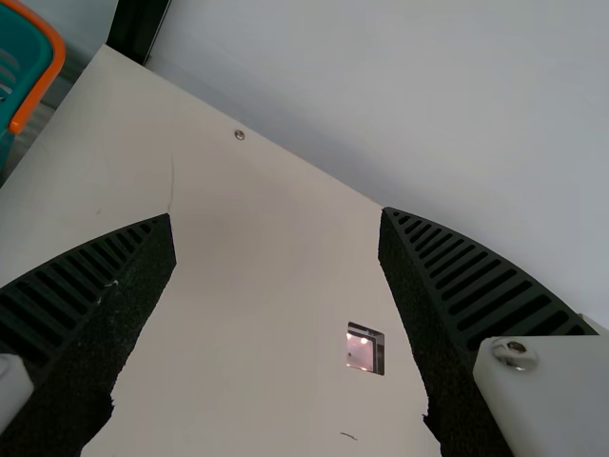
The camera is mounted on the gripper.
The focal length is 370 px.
Can you tell how far the surface at (x=125, y=126) is from the camera? approx. 37.4 centimeters
In this picture, how far from the camera is the black post @ (x=138, y=29)? approx. 38.0 centimeters
Measure the black post @ (x=138, y=29) to the surface at (x=228, y=112), straight line. approx. 15.6 centimeters
camera to the surface at (x=228, y=112) longer than camera to the surface at (x=198, y=40)? Reply YES or NO. YES
